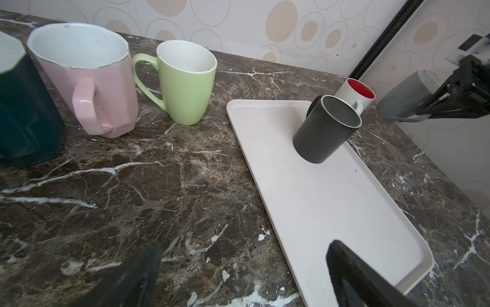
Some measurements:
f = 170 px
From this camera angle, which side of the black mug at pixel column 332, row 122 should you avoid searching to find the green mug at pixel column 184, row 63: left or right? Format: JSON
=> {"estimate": "right"}
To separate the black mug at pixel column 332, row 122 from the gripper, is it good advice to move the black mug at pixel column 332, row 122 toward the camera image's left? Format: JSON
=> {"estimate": "no"}
